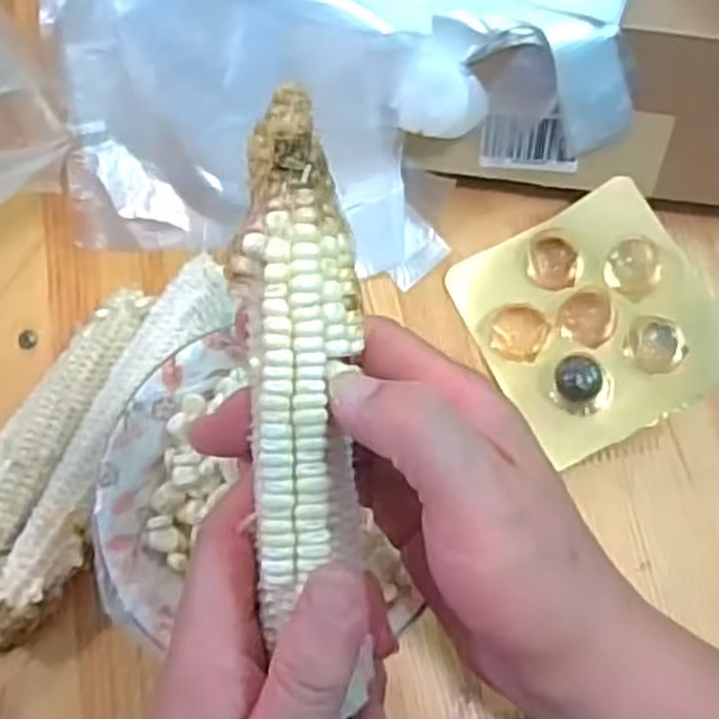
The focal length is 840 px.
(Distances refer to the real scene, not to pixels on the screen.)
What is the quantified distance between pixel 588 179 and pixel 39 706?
36.1 cm

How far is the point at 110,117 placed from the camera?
1.372 ft

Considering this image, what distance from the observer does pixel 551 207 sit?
43.9 centimetres

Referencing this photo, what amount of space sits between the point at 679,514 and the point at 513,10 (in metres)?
0.253

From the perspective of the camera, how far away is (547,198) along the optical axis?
17.28 inches

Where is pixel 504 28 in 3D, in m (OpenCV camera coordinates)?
(0.067, -0.151, 0.370)

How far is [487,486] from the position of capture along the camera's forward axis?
0.240 metres

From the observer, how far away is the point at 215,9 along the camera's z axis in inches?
15.00

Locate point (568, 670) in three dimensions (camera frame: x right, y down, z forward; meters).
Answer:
(0.063, 0.091, 0.251)

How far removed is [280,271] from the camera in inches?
10.06

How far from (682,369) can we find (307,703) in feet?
0.793

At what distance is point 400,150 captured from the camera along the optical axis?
0.410 meters

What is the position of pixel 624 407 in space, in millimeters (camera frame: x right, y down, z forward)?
(128, 22, 398)

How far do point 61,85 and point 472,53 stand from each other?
0.197 m

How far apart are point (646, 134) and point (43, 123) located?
0.296 m

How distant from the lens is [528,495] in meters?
0.247

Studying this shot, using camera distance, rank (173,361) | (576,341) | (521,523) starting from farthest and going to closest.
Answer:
1. (576,341)
2. (173,361)
3. (521,523)

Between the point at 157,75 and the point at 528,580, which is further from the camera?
the point at 157,75

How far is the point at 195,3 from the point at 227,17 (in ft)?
0.052

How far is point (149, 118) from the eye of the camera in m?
0.416

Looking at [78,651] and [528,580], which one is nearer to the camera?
[528,580]

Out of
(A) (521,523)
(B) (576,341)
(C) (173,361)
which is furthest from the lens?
(B) (576,341)
